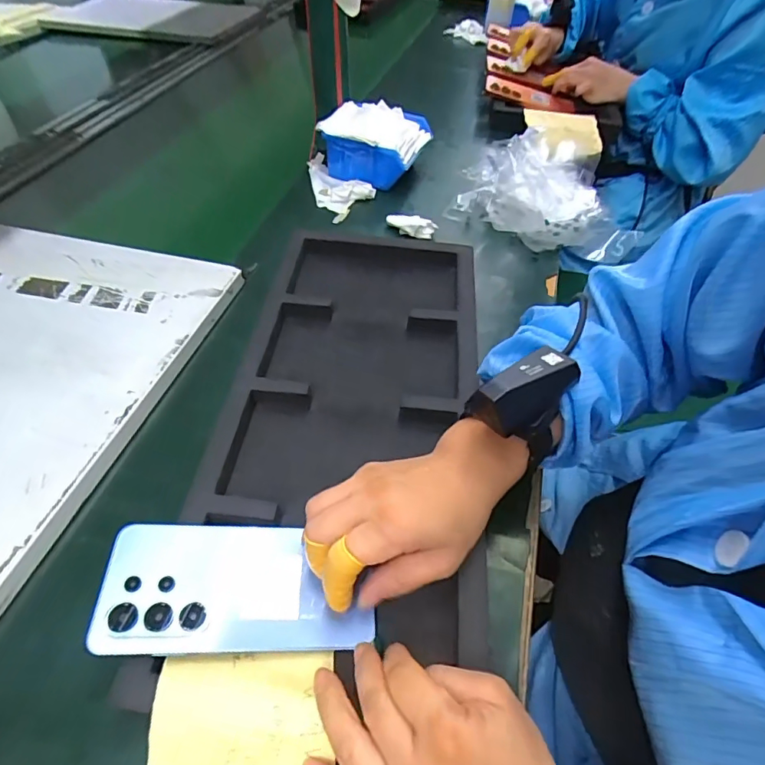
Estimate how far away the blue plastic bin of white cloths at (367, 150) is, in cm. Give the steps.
Opposite edges: (318, 135), (432, 135)
Actual span parallel to the image plane ≈ 17.0 cm
Apparent span = 432 − 318 = 114 px
Focal length ≈ 480 px
Depth = focal length × actual span / apparent span = 480 × 17.0 / 114 = 71.6 cm
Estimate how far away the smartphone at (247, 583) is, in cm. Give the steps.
Opposite edges: (92, 612), (373, 612)
Actual span parallel to the image plane ≈ 18.4 cm
Apparent span = 373 − 92 = 281 px
Depth = focal length × actual span / apparent span = 480 × 18.4 / 281 = 31.4 cm
